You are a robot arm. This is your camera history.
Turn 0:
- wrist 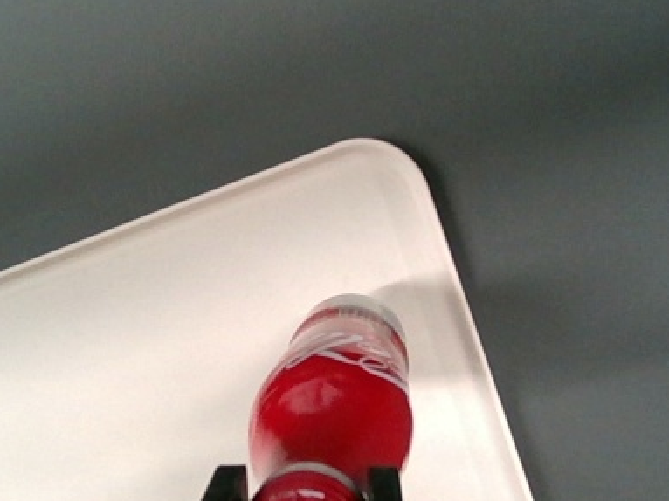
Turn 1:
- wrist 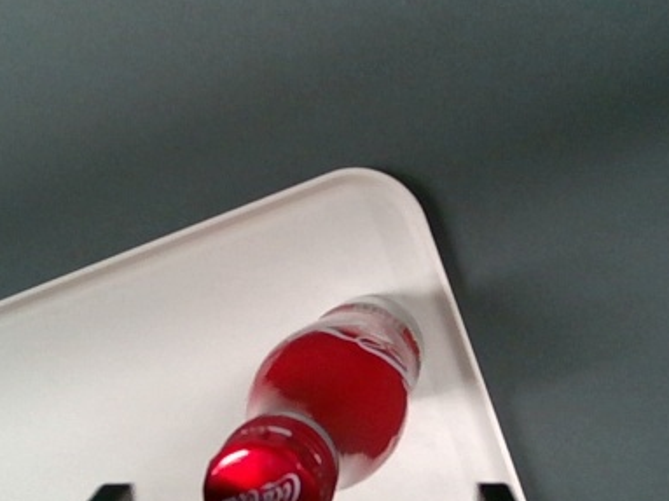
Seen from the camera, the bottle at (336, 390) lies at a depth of 19.3 centimetres.
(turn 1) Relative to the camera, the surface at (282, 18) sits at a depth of 32.5 centimetres.
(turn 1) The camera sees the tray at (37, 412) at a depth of 34.5 centimetres.
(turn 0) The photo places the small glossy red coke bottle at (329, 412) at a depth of 16.8 centimetres.
